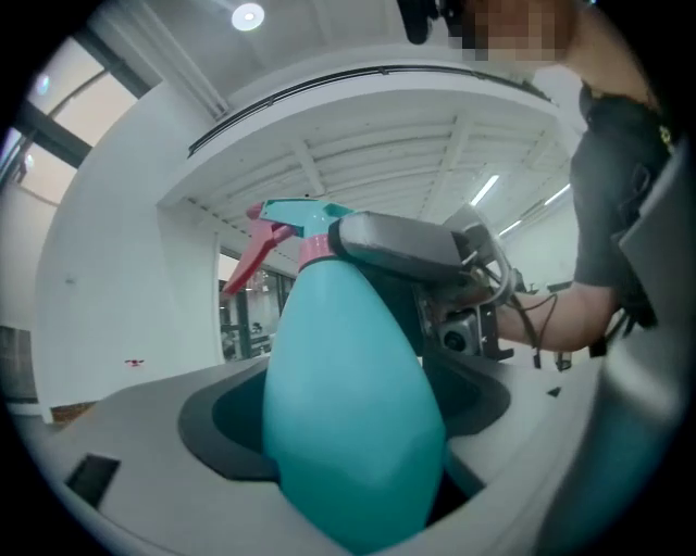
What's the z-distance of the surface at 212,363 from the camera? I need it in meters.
1.289m
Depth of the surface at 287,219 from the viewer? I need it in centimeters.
11.3cm
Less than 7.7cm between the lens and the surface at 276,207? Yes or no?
No
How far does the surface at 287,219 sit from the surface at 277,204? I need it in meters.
0.021m
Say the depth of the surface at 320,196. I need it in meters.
1.612m
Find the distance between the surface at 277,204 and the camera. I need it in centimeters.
12.0cm
